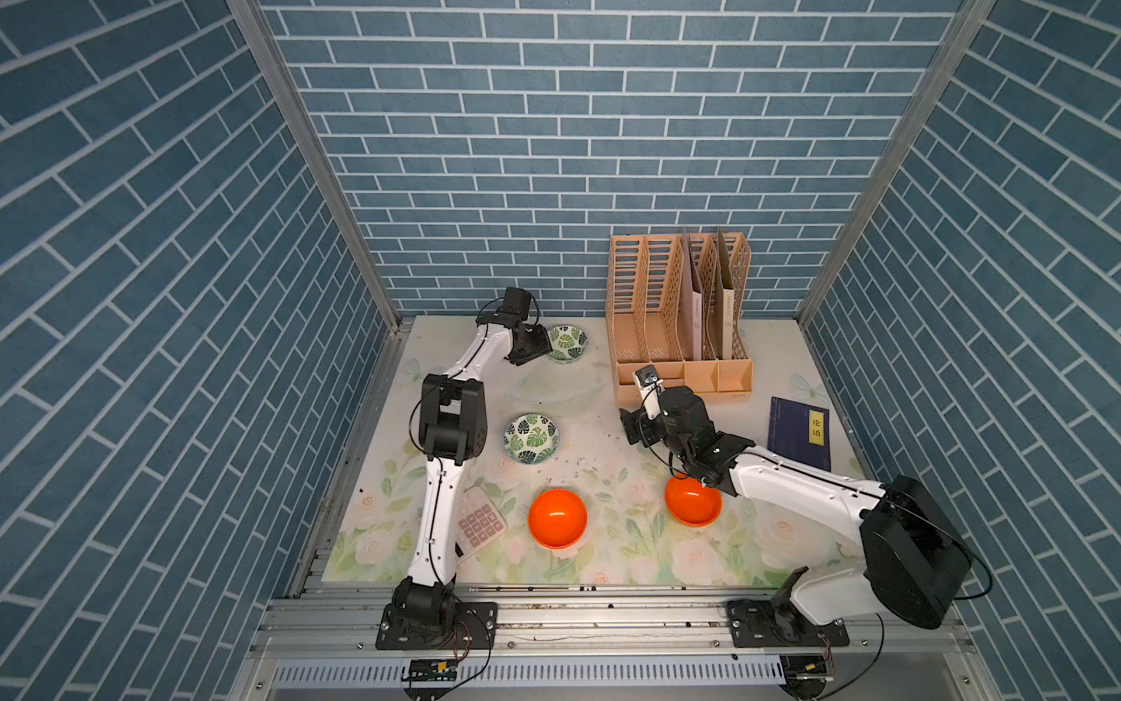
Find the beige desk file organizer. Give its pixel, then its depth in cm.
(668, 297), 117.1 cm
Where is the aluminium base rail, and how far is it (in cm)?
(299, 659), 72.7 cm
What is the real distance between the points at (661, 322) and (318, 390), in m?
0.868
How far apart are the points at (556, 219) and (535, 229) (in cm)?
5.7
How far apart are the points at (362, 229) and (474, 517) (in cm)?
72.9
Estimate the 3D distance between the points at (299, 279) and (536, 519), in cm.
66.4
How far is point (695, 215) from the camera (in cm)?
101.5
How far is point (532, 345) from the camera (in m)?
0.983
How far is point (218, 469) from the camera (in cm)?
66.2
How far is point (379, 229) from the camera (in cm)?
104.2
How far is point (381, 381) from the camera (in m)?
1.135
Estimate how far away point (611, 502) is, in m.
0.900
